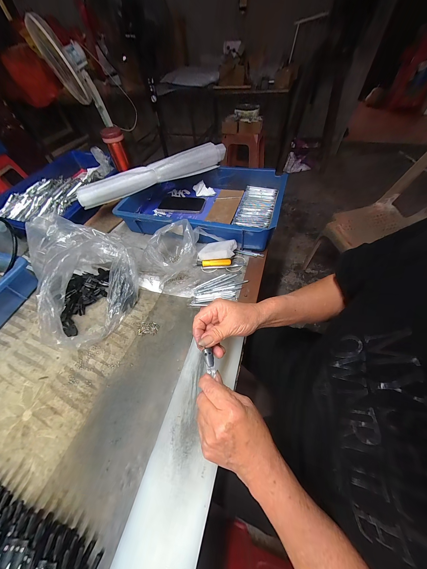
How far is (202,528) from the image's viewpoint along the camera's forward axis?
23.3cm

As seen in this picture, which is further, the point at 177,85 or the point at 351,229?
the point at 177,85

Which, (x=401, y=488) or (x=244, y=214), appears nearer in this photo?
(x=401, y=488)

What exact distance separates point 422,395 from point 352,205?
1747mm

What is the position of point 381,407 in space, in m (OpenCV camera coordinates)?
(0.156, 0.114, 0.180)

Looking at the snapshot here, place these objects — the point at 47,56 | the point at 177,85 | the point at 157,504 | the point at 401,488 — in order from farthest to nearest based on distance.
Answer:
the point at 177,85 → the point at 47,56 → the point at 157,504 → the point at 401,488

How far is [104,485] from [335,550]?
278 mm

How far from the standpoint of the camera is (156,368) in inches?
13.72

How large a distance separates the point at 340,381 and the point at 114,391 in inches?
13.44

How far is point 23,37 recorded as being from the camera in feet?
4.542

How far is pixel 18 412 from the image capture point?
1.063 feet

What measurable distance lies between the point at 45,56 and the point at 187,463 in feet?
6.098

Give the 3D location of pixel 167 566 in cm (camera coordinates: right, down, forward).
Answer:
(-5.1, 31.6, 21.7)

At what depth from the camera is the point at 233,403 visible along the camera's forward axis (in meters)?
0.212

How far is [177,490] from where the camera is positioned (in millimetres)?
253

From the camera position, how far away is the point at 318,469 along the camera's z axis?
0.227m

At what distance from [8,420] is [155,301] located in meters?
0.298

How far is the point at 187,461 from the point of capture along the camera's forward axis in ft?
0.875

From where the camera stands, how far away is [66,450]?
0.291 meters

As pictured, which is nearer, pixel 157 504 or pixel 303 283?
pixel 157 504

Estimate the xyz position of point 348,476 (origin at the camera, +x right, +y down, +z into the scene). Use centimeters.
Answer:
(13.0, 18.4, 18.5)

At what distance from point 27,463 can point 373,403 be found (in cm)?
46.4

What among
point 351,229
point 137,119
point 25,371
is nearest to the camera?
point 25,371
